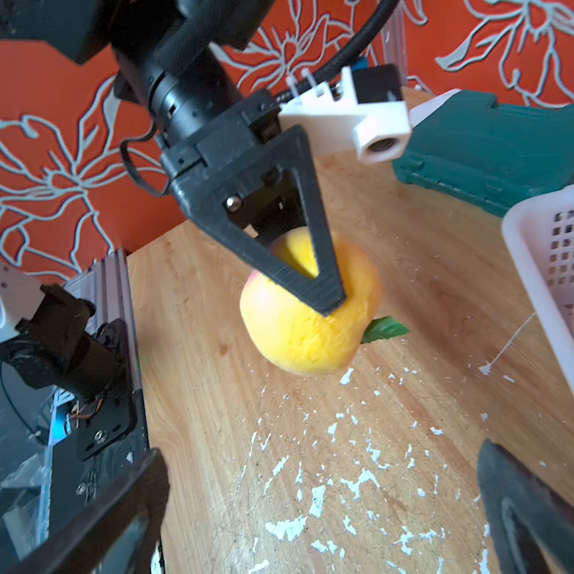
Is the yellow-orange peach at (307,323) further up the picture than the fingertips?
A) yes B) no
A) yes

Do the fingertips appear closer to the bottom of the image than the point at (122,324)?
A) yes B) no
A) yes

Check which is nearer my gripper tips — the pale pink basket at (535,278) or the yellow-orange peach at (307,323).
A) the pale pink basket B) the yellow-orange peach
B) the yellow-orange peach

